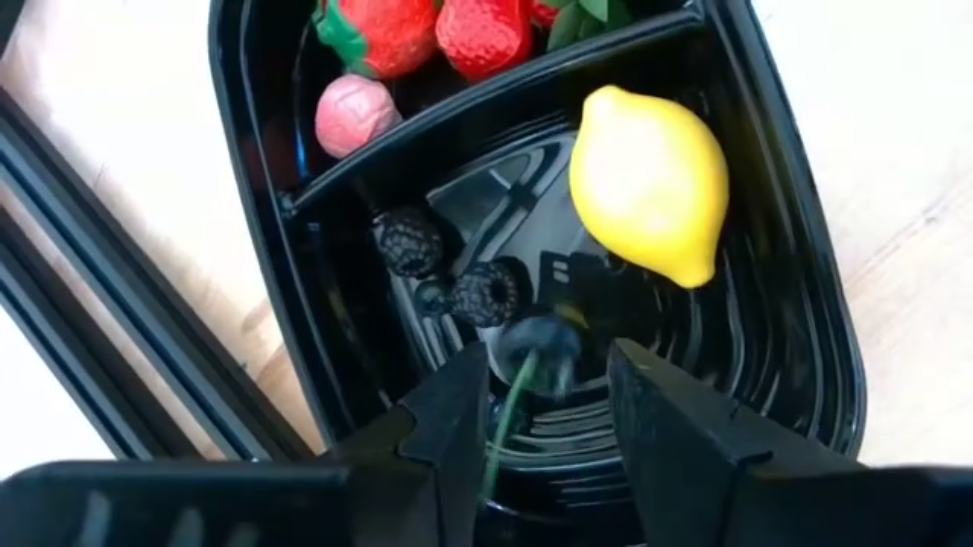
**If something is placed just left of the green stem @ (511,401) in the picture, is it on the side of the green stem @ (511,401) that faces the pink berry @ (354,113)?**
yes

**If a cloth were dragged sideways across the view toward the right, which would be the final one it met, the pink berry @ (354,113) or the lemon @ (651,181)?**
the lemon

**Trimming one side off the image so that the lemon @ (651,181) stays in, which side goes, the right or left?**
left

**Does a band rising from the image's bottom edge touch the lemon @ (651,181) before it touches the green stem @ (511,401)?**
no

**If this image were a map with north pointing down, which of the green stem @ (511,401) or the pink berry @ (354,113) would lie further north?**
the green stem

